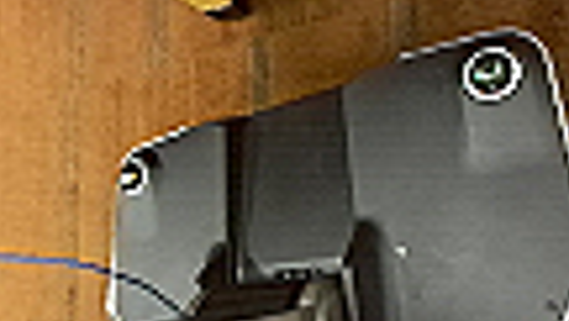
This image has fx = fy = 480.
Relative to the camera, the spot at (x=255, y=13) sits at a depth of 102 centimetres.
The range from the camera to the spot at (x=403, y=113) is 52 centimetres.
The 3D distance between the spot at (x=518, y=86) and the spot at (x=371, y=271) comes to 24 centimetres.
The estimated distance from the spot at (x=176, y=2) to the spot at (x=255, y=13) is 25 centimetres.
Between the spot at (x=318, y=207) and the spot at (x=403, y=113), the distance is 16 centimetres.
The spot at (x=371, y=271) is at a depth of 49 centimetres.
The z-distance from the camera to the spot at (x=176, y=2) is 116 centimetres.
